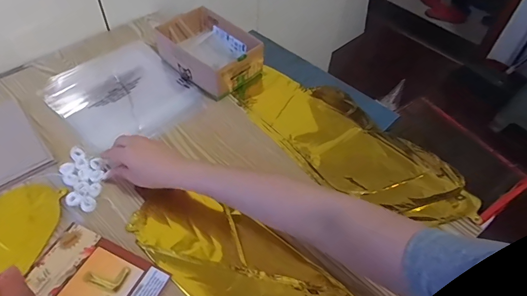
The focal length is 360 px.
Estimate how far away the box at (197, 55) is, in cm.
70.3
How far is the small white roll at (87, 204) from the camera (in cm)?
51.0
